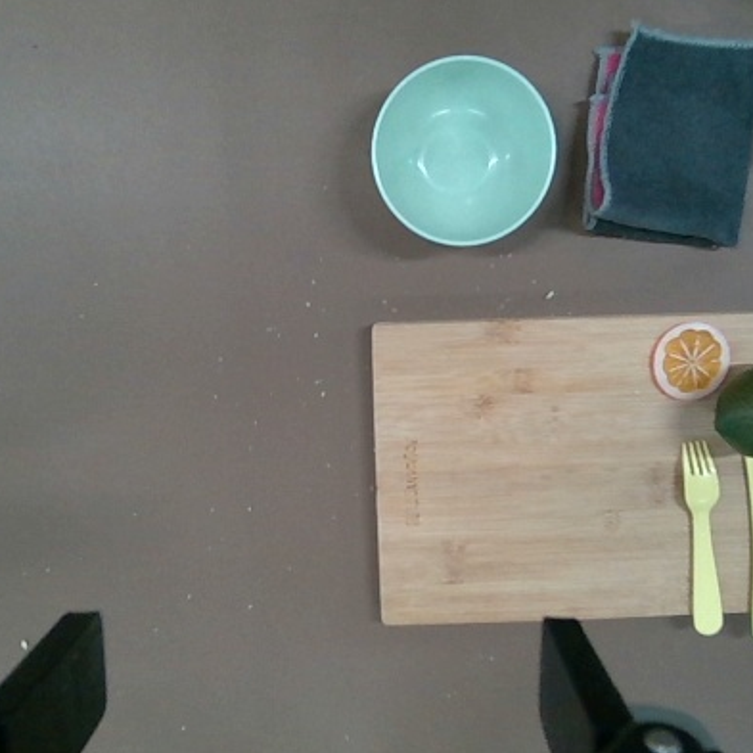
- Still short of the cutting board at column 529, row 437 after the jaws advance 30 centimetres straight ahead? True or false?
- True.
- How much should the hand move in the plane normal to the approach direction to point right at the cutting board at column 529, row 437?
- The alignment correction needed for the cutting board at column 529, row 437 in gripper coordinates is 12.7 centimetres right and 3.9 centimetres down.
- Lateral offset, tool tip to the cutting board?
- Compared with the fingertips, the cutting board sits off to the side by 12.7 centimetres right.
